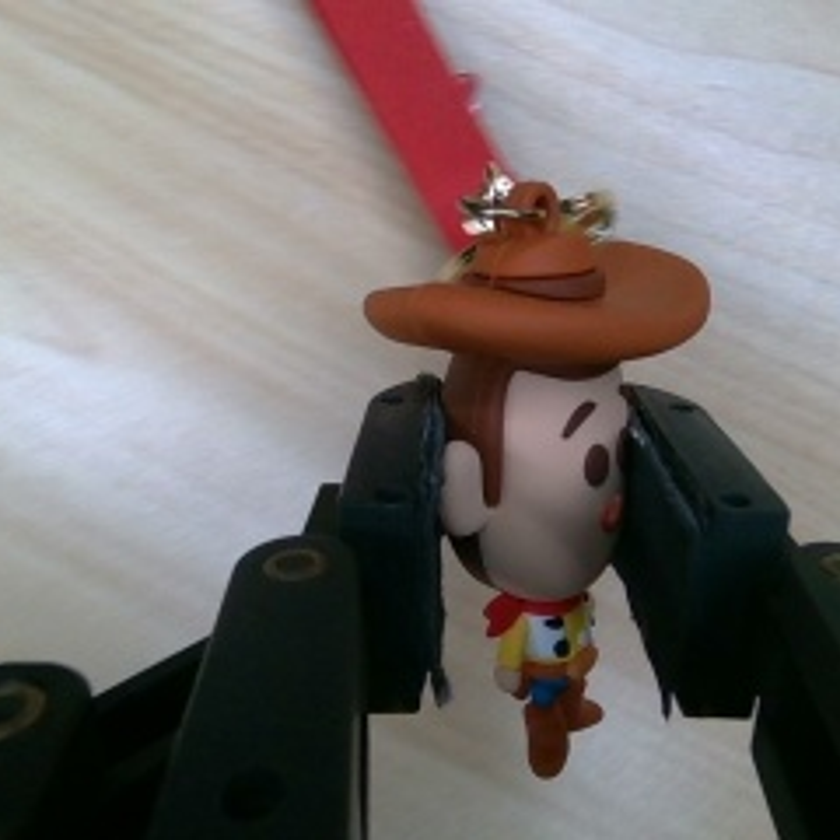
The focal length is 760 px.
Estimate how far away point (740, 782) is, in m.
0.162
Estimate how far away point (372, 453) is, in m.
0.085
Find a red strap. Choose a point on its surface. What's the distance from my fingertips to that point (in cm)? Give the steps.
Where the fingertips would meet: pixel (527, 464), depth ~ 11.2 cm
Red strap: pixel (400, 96), depth ~ 14.5 cm
Forward = object depth - fingertip depth = 14.5 - 11.2 = 3.3 cm
Right of the fingertips ~ -2.2 cm
Down from the fingertips ~ -6.8 cm
Straight-line distance = sqrt(forward**2 + right**2 + down**2) = sqrt(3.3**2 + (-2.2)**2 + (-6.8)**2) = 7.9 cm
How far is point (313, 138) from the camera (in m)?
0.151
